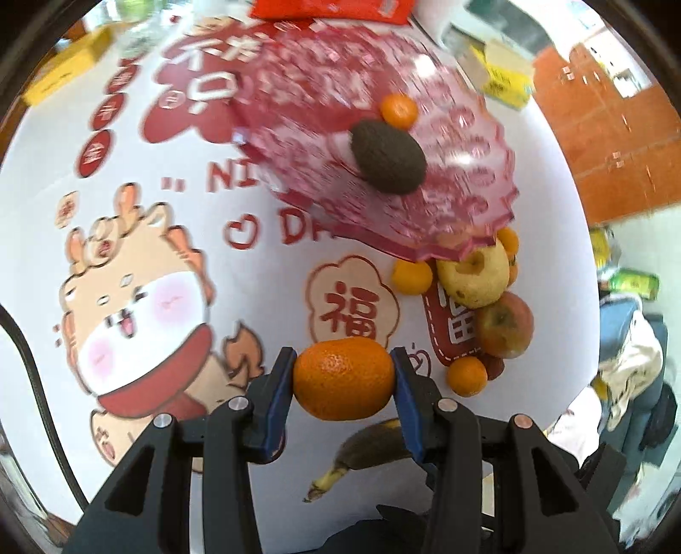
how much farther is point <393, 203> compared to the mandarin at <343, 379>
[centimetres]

12.6 cm.

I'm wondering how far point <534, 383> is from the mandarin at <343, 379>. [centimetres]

35.3 cm.

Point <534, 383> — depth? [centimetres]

28.2 cm.

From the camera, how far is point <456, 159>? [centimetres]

23.9 cm.

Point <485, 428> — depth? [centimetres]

6.9 cm.

